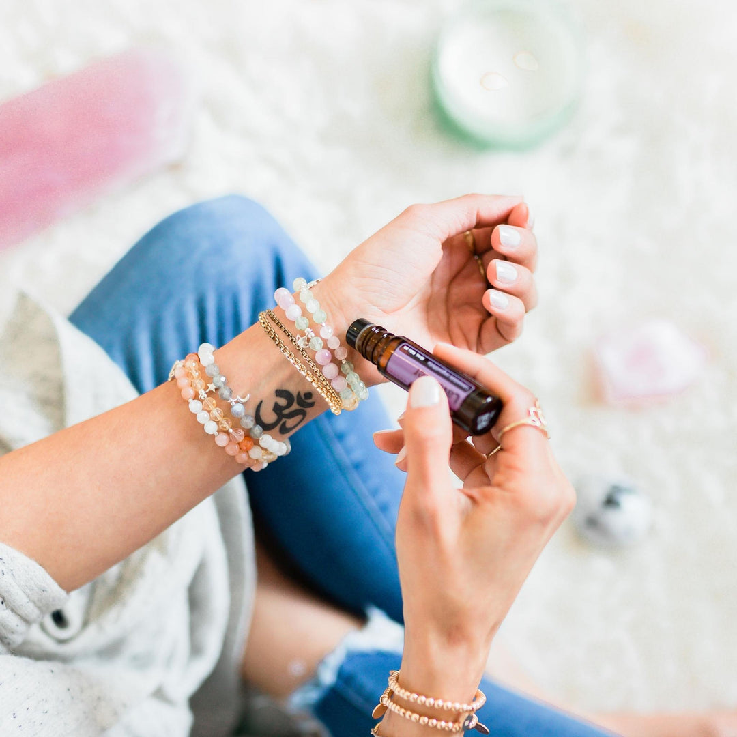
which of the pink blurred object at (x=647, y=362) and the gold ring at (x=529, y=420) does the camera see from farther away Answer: The farther one is the pink blurred object.
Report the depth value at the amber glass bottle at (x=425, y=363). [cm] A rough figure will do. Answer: Estimated at 40 centimetres.
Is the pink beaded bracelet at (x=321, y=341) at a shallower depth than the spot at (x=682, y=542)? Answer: Yes.
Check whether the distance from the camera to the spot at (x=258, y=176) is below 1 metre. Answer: Yes.
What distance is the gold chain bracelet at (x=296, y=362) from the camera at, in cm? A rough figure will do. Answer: Its depth is about 45 centimetres.
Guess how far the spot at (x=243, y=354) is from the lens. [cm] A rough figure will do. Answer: I'd say 46 centimetres.
